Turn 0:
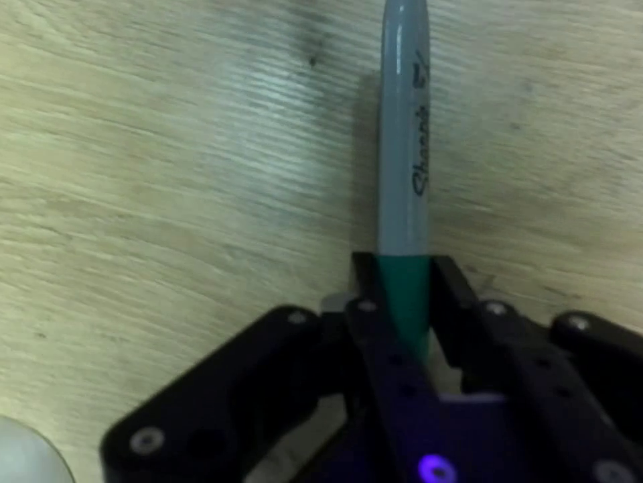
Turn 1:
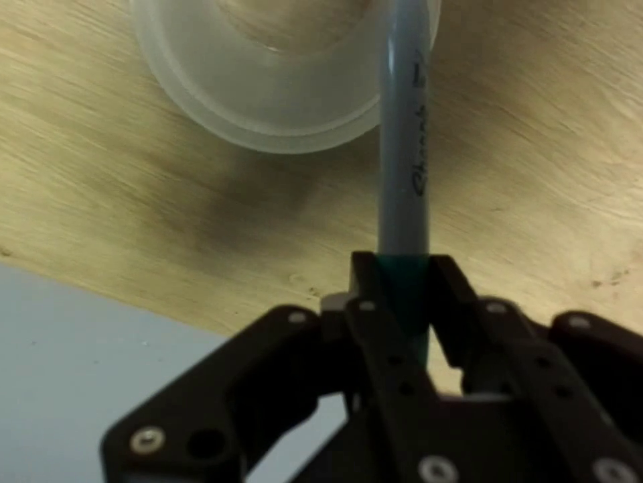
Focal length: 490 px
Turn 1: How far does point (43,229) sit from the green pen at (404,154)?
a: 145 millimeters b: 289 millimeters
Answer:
b
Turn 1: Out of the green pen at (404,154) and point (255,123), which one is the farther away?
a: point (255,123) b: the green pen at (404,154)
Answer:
a
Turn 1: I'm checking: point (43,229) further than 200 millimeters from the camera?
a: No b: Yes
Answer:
b
